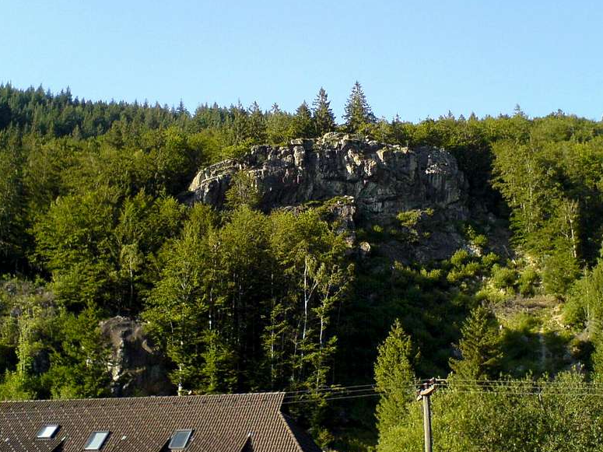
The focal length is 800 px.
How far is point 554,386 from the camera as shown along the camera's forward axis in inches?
1886

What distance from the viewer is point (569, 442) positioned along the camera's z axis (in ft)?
124

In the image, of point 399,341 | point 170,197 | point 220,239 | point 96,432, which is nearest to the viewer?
point 96,432

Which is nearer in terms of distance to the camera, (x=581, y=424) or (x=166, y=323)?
(x=581, y=424)

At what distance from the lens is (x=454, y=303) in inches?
2753

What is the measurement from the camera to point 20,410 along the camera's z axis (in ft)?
132

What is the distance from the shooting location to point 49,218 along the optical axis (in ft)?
245

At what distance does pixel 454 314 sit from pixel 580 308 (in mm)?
10283

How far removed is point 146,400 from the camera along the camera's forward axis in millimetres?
38899

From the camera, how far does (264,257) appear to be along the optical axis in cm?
6269

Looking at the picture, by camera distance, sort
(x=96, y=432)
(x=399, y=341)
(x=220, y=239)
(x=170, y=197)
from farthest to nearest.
1. (x=170, y=197)
2. (x=220, y=239)
3. (x=399, y=341)
4. (x=96, y=432)

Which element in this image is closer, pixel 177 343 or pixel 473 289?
pixel 177 343

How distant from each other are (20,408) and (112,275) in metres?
25.4

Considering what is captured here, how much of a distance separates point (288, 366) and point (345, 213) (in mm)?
26643

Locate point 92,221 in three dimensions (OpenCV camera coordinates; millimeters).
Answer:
(-18536, -421, 71680)

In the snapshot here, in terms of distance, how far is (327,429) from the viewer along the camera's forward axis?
52.9 metres

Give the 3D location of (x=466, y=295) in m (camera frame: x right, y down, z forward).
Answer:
(14.75, 6.19, 71.38)

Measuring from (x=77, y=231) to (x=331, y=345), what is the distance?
87.7 ft

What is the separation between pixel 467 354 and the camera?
5457 centimetres

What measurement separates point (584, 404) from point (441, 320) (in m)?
22.5

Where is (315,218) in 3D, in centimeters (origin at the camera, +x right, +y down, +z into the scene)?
(124, -69, 7062)

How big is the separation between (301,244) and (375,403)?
1388cm
